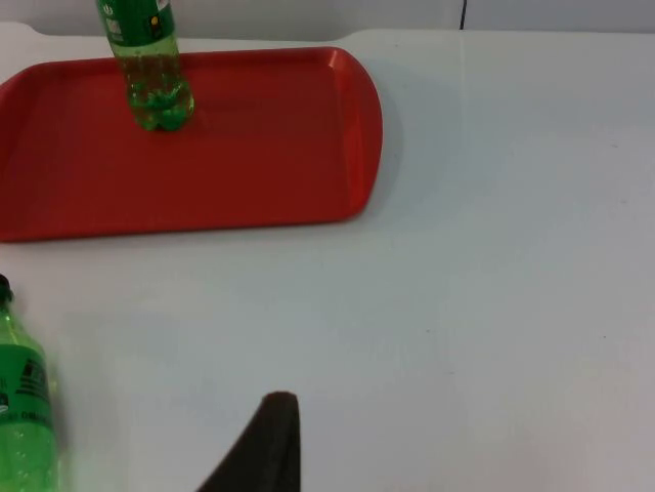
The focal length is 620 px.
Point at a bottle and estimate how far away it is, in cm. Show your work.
Pixel: (139, 26)
Opposite edges: (121, 68), (179, 54)
Size in pixels = sqrt((179 - 121)^2 + (68 - 54)^2) = 60 px
Physical size: about 5.3 cm
Depth = focal length * physical size / size in pixels = 620 * 5.3 / 60 = 54.8 cm
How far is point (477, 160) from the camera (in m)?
0.577
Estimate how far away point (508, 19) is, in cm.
70.5
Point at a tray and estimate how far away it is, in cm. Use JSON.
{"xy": [278, 148], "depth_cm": 59.6}
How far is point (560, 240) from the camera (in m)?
0.513
